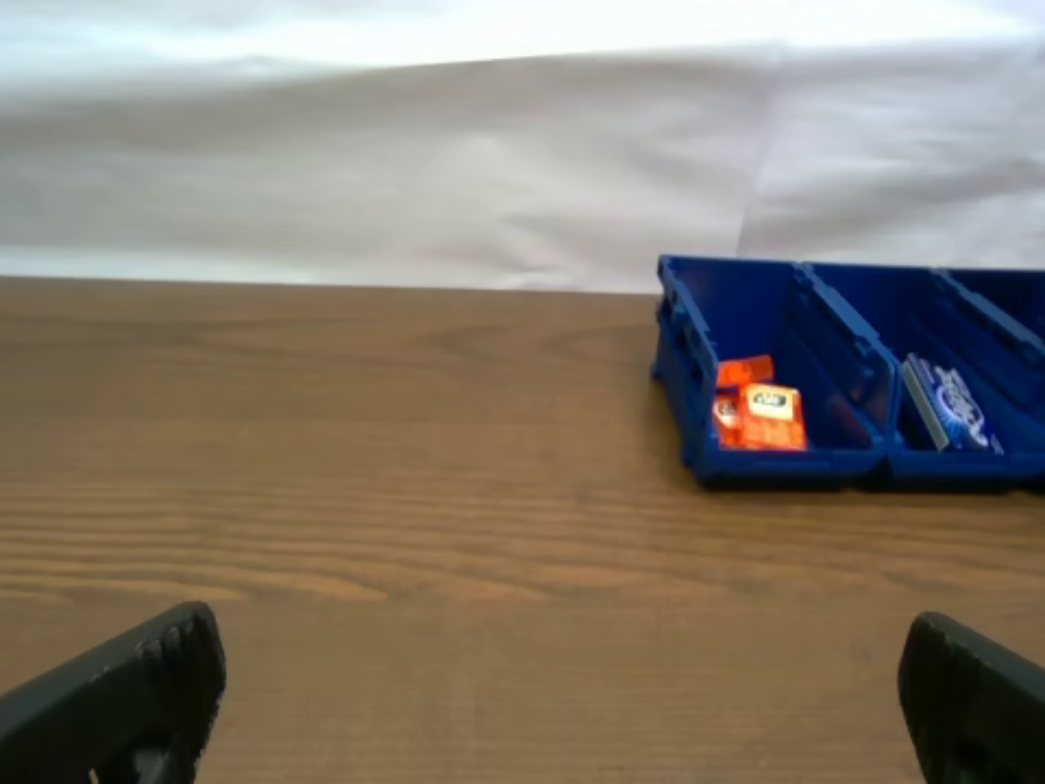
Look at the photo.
How far into the scene is the blue mint pack at pixel (950, 412), counting from the camera?
Answer: 0.409 m or so.
Width of the orange box at pixel (771, 403) please.
Answer: It measures about 0.035 m.
Along the viewing direction, how far away is the orange box at pixel (771, 403)?
Answer: Close to 0.414 m.
